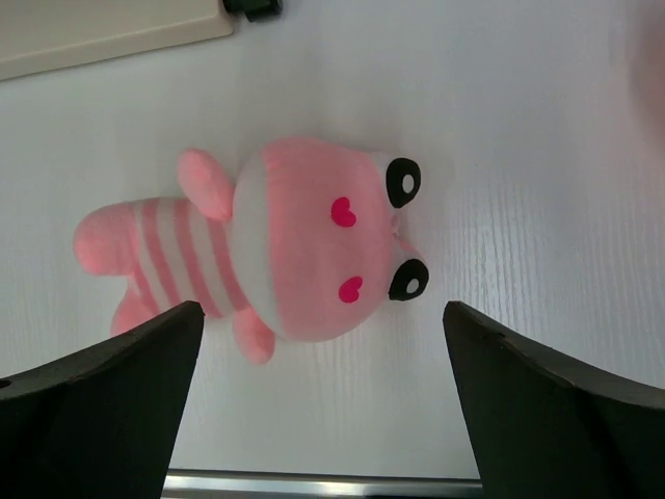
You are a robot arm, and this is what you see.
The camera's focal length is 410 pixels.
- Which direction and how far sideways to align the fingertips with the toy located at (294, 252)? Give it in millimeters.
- 15 millimeters left
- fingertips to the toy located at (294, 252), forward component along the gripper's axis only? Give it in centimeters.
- 5 centimeters
